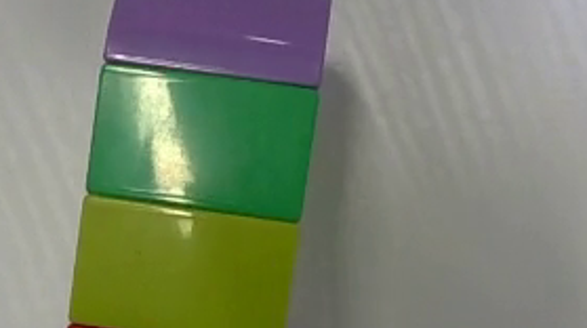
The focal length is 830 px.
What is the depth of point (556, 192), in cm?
17.1
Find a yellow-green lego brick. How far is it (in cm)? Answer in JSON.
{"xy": [163, 272], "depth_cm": 12.1}
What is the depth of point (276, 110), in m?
0.120
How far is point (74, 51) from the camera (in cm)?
18.4
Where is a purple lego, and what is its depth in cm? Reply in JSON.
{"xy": [238, 26], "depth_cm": 12.2}
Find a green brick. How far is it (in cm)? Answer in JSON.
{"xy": [181, 139], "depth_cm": 12.1}
